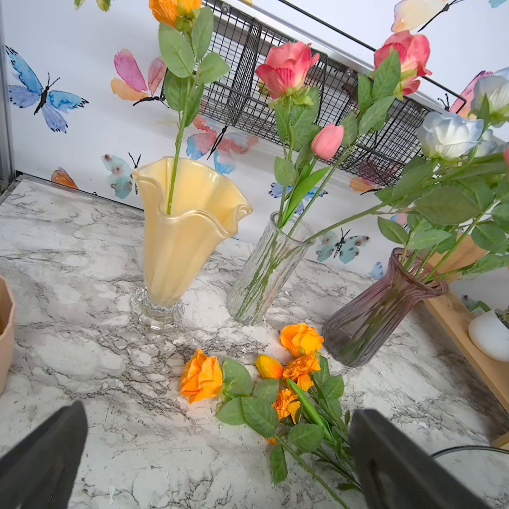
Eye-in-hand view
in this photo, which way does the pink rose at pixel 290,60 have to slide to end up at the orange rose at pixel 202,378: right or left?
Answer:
left
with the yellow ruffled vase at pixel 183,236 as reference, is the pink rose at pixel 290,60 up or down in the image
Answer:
up
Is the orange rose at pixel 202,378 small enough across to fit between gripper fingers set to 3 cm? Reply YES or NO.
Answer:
NO
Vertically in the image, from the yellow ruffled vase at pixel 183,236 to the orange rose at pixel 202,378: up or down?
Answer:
down
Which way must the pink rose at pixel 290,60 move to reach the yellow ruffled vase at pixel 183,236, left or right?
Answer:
left
